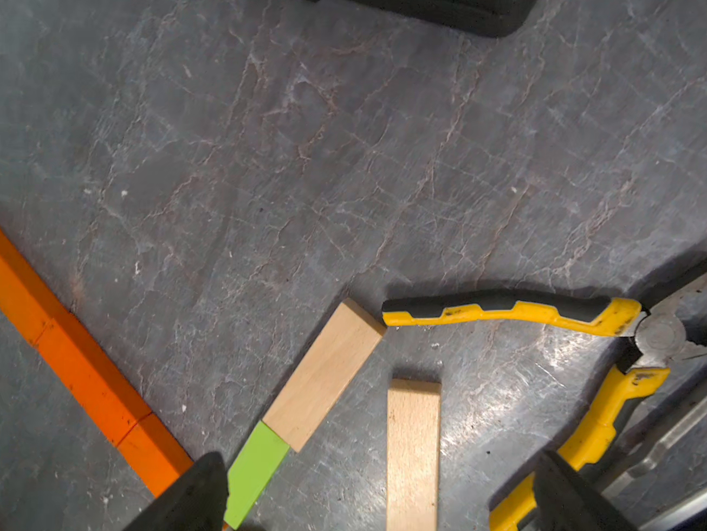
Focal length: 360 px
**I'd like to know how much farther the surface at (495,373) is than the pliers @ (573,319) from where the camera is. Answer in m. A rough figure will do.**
Something like 0.03 metres.

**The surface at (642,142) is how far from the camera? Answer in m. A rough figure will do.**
Looks like 0.17 metres.

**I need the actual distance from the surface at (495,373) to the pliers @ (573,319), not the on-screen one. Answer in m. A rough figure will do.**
It comes to 0.05 metres.

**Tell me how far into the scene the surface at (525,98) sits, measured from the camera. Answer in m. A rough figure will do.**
The depth is 0.18 metres.

